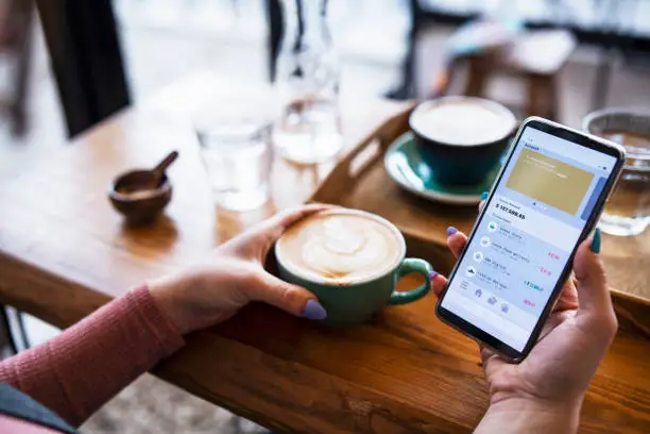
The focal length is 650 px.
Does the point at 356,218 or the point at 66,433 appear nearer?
the point at 66,433

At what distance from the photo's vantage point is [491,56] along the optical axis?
79.0 inches

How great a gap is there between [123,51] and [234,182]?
3.31 ft

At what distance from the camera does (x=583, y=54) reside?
286 cm

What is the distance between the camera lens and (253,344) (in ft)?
2.46

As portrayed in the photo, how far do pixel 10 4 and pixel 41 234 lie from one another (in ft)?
5.66

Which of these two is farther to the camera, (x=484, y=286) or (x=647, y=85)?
(x=647, y=85)

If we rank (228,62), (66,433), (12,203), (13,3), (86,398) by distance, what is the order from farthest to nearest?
(228,62), (13,3), (12,203), (86,398), (66,433)

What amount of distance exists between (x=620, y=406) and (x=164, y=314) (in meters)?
0.50

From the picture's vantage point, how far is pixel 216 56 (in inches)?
122

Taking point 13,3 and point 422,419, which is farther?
point 13,3

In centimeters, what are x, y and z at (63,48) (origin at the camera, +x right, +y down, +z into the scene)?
(-66, -42, 164)

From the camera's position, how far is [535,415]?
1.89 feet

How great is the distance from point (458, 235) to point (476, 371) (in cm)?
15

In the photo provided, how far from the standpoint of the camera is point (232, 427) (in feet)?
4.50

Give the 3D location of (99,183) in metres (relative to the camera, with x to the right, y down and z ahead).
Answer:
(-0.36, -0.05, 1.06)

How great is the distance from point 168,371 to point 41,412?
15cm

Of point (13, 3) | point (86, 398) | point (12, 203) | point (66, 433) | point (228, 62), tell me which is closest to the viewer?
point (66, 433)

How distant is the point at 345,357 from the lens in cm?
72

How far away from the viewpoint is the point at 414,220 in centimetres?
88

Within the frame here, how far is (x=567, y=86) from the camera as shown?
2.70 meters

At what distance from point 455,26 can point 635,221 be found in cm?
231

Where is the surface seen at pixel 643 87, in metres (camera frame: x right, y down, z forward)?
(1.28, -0.52, 2.64)
